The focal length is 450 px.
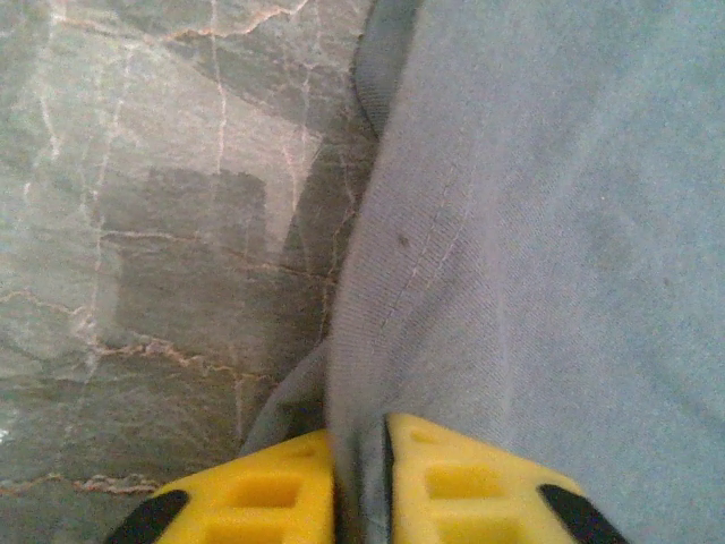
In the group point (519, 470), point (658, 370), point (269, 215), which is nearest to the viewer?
point (519, 470)

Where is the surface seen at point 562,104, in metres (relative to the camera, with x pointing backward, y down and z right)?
(-0.110, -0.042, 0.051)

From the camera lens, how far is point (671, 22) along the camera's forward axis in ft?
0.392

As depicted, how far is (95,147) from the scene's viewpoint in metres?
0.078

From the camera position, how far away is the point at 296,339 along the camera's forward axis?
94 mm

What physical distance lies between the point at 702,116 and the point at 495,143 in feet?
0.234

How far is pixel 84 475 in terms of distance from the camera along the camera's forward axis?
0.272 feet

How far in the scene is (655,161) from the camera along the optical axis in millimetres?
122

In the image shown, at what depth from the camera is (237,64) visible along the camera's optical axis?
0.277 ft

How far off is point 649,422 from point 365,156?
0.114 m

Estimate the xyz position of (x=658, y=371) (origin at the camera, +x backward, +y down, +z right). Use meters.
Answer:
(-0.129, 0.029, 0.088)

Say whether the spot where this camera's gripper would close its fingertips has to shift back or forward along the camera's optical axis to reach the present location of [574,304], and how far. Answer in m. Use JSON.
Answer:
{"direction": "forward", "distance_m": 0.024}

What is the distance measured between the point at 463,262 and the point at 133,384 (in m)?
0.073

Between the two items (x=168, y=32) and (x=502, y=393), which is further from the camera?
(x=502, y=393)

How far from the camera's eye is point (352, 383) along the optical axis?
3.60 inches

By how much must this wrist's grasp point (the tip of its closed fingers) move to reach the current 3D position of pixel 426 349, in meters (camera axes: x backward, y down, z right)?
(-0.007, -0.017, 0.014)

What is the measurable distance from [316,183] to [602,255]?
80 mm

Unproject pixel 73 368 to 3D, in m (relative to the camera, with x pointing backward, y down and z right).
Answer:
(-0.080, 0.017, -0.052)

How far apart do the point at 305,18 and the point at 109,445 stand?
0.091 m

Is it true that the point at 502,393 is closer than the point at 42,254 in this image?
No

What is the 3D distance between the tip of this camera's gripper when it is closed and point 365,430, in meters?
0.002

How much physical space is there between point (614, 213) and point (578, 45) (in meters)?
0.044

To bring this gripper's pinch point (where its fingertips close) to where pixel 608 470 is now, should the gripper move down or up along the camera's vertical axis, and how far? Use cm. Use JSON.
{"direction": "down", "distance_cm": 2.1}

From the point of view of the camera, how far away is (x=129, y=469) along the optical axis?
8.5cm

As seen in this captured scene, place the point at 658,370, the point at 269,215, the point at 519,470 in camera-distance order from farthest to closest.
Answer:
the point at 658,370
the point at 269,215
the point at 519,470

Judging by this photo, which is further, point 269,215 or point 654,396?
point 654,396

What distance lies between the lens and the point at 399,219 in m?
0.097
